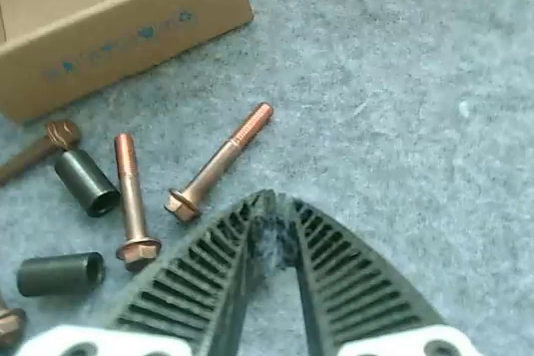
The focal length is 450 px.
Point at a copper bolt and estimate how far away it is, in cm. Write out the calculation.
Pixel: (183, 201)
Edges: (172, 213), (263, 127)
Apparent span = √((263 − 172)² + (213 − 127)²) = 125 px
Real span ≈ 6.5 cm
Distance = focal length × real span ÷ apparent span = 450 × 6.5 ÷ 125 = 23.4 cm
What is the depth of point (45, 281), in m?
0.21
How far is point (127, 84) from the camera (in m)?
0.28
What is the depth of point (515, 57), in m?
0.25
